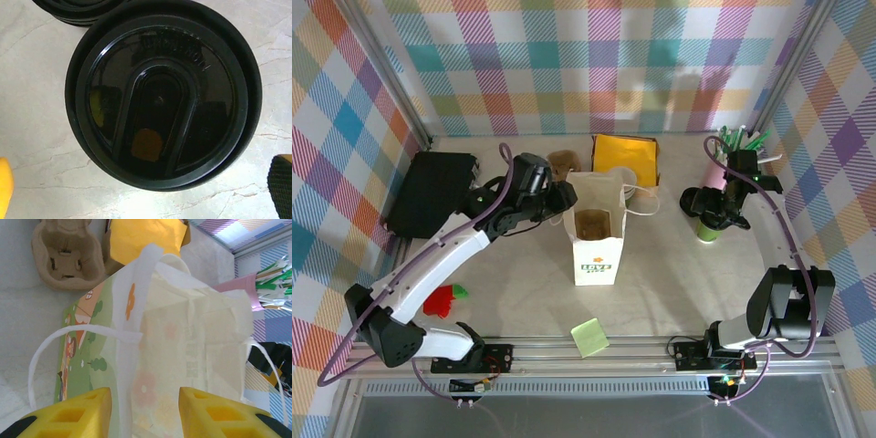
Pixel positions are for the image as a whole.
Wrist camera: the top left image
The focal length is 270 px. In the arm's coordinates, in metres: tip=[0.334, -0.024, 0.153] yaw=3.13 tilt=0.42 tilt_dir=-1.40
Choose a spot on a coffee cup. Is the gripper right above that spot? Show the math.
Coffee cup: pixel (161, 93)
Going straight down, the gripper lands at: (145, 147)
Offset right in the image ≈ 0.007 m
Offset up in the image ≈ 0.024 m
Image right, in the arm's axes = (cos(yaw), sin(yaw)) = (cos(3.13), sin(3.13)) = (-1.000, 0.012)
Image up, in the arm's axes = (-sin(yaw), cos(yaw)) = (-0.012, -1.000)
Move = offset right × image right + offset up × image up = 0.007 × (-1.000, 0.012) + 0.024 × (-0.012, -1.000) = (-0.007, -0.024) m
Target = tip + move = (0.334, -0.024) + (-0.007, -0.024) = (0.327, -0.048) m
Length of the move = √((-0.007)² + (-0.024)²) = 0.025 m
Lined up (within 0.02 m)? 0.025 ≥ 0.02, so no
